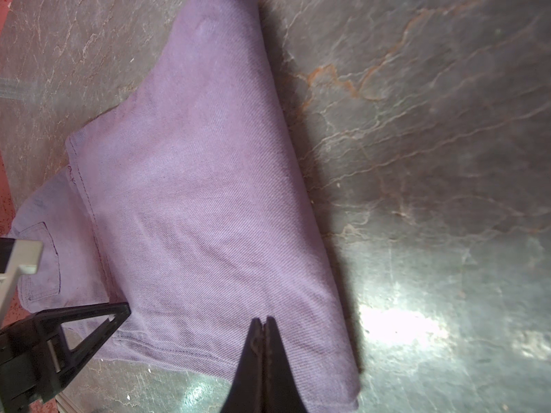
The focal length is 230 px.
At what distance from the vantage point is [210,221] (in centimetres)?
15.9

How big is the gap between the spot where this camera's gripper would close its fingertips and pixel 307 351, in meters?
0.06

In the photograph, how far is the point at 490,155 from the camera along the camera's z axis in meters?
0.10

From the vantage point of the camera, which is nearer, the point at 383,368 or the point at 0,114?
the point at 383,368

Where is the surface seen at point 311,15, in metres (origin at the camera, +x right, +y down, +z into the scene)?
(0.019, -0.097, 0.125)

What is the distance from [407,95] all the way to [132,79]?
0.23m

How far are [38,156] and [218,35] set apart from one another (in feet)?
1.49

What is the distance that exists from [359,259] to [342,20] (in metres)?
0.12

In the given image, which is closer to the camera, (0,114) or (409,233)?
(409,233)

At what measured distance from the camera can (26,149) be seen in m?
0.41

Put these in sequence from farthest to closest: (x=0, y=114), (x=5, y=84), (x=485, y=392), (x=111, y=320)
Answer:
(x=0, y=114) > (x=5, y=84) > (x=111, y=320) > (x=485, y=392)

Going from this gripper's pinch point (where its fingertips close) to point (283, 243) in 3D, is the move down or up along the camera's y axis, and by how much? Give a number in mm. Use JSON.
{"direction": "up", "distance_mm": 28}

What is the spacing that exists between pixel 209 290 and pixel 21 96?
510mm

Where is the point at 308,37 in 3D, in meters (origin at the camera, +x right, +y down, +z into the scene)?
(0.018, -0.088, 0.128)

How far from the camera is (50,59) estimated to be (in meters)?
0.29

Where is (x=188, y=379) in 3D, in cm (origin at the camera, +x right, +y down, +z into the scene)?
(-9.1, 16.8, 24.0)

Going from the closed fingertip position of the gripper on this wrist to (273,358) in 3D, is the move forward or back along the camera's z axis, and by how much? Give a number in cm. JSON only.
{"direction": "back", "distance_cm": 2.2}

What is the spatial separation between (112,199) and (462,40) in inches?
11.12

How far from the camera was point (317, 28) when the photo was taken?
12.5 cm

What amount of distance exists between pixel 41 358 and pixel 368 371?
271 mm

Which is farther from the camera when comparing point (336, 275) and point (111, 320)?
point (111, 320)

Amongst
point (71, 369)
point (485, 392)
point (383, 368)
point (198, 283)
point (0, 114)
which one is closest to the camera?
point (485, 392)

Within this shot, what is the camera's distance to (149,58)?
192 millimetres

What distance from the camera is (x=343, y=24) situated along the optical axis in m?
0.12

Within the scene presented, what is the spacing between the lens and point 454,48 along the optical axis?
101 millimetres

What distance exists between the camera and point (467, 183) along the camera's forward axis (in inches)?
4.23

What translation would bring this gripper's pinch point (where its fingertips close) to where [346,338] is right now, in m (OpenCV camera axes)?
(0.047, 0.021, 0.041)
